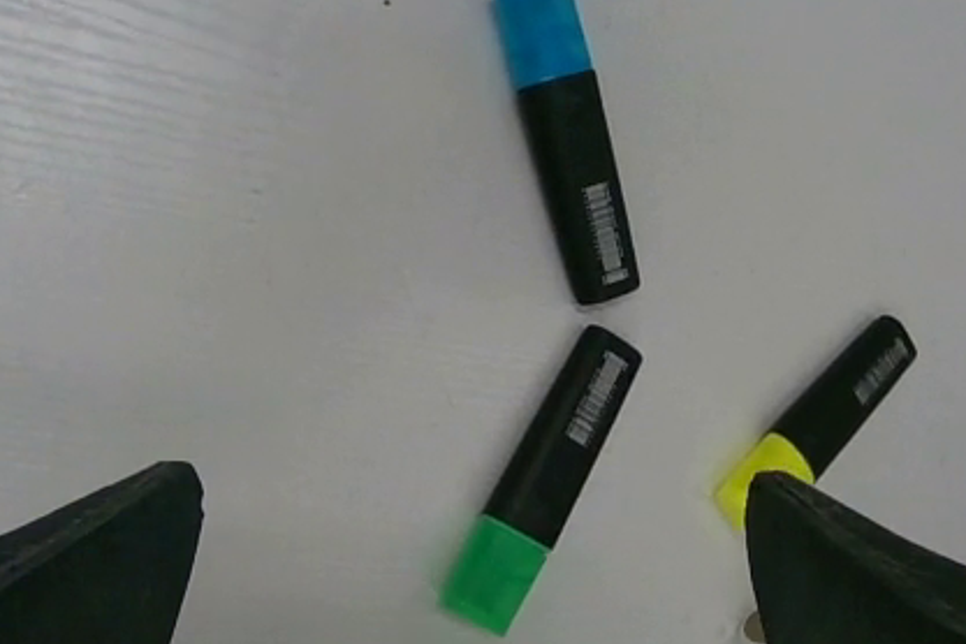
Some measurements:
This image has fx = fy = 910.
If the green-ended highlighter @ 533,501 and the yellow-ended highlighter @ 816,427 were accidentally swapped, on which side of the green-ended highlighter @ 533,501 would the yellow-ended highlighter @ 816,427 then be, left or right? left
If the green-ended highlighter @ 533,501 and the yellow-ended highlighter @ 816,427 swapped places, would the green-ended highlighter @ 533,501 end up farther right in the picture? yes
